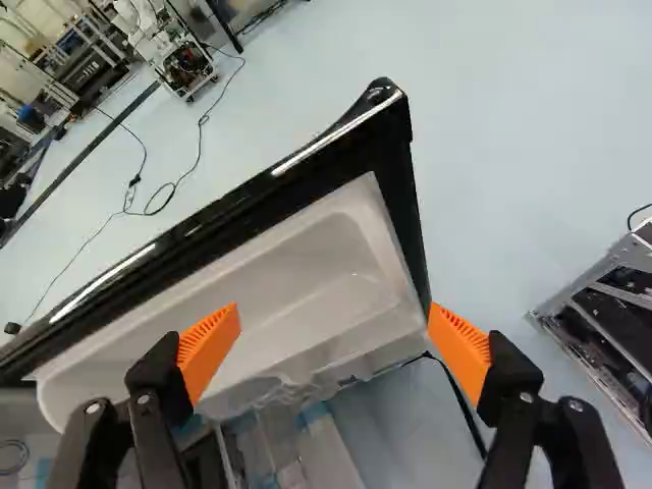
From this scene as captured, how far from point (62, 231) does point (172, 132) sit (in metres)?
1.51

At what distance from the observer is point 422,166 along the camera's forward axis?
3.588 feet

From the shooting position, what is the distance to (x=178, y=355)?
126 millimetres

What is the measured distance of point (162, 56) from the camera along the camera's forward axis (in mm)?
2187

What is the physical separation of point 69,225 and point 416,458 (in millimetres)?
3442

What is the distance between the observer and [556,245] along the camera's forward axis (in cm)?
78.3

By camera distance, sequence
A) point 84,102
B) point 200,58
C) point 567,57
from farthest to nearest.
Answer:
point 84,102 → point 200,58 → point 567,57

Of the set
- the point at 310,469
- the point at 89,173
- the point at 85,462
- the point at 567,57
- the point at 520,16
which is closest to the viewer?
the point at 85,462

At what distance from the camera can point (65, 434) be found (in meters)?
0.09

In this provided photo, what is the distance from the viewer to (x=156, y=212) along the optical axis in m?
1.80

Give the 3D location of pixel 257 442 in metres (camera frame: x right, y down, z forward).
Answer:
(-0.200, 0.475, 0.608)

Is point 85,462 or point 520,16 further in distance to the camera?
point 520,16

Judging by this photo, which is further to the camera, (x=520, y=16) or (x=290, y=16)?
(x=290, y=16)

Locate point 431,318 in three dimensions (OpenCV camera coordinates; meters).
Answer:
(0.070, 0.046, 0.178)

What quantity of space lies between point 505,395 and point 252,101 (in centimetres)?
240.8

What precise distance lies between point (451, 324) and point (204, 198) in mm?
1832

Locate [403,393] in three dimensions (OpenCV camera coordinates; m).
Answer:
(0.210, 0.430, 0.750)

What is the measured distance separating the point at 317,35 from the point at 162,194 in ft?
6.07

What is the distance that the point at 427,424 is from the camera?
2.286 ft

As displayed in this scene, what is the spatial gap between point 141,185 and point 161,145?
47.8cm

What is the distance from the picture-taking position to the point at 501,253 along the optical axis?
833 mm

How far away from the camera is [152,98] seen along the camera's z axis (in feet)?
9.78
